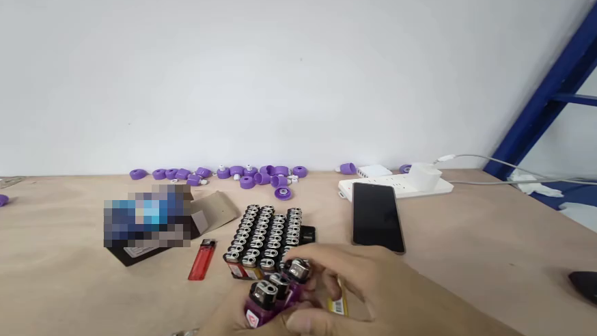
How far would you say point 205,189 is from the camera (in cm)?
51.7

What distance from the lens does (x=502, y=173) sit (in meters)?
0.645

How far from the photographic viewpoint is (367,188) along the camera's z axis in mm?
476

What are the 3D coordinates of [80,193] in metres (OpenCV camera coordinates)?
(-0.589, 0.094, 0.500)

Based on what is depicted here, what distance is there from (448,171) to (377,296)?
58.7 centimetres

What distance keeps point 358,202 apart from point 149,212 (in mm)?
386

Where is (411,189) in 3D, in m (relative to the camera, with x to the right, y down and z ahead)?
(0.236, 0.056, 0.515)

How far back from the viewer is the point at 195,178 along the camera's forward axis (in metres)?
0.527

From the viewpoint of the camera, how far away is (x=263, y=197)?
50.8 centimetres

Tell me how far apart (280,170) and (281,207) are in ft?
0.457

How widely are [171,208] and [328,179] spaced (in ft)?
1.233

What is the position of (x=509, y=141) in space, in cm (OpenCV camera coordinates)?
(48.1, -8.6, 57.1)

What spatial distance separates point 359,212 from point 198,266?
0.975 feet

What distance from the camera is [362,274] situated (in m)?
0.172

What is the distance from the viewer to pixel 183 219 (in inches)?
14.31

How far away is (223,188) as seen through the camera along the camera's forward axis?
53.0 centimetres

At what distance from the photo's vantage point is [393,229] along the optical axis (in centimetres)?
41.0

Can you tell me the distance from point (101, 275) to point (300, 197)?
1.287ft
